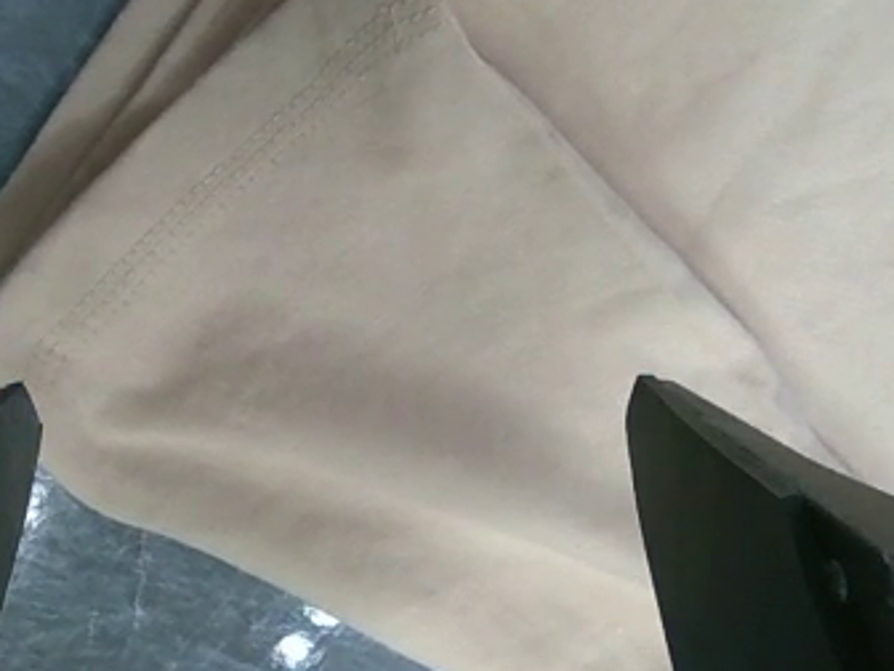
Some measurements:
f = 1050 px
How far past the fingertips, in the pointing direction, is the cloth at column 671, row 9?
10.5 cm
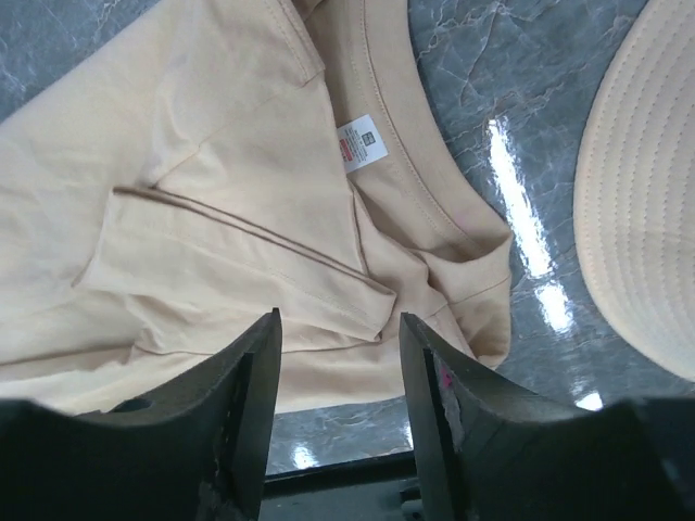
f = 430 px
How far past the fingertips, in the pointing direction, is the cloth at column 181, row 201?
11.2 cm
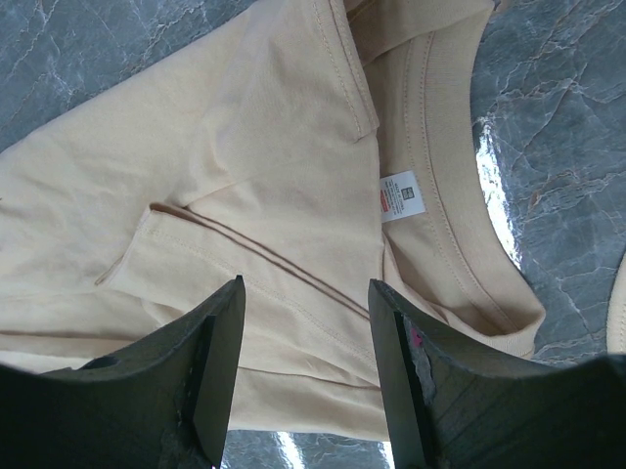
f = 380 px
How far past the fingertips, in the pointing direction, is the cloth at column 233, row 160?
7.5 cm
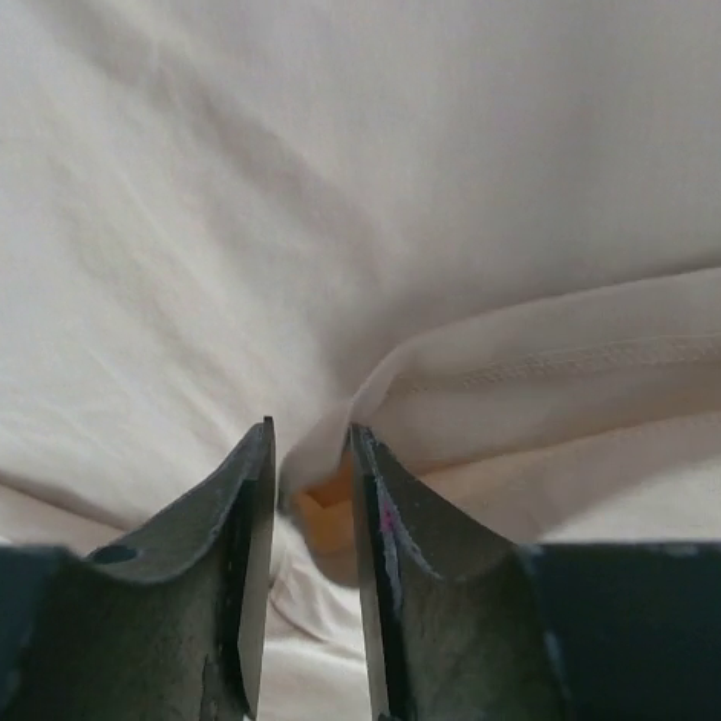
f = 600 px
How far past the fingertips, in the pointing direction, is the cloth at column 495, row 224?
3.4 cm
